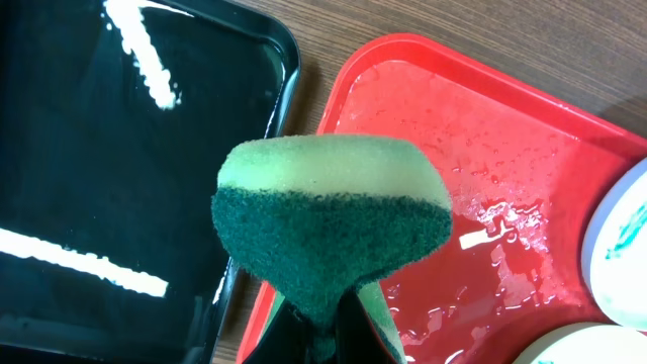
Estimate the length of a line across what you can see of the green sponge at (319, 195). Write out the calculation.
Real span ≈ 4.2 cm
Opposite edges: (274, 140), (384, 275)
Span in pixels = √((384 − 274)² + (275 − 140)²) = 174 px
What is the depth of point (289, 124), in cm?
23.0
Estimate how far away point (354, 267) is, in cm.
7.5
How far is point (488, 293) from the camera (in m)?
0.279
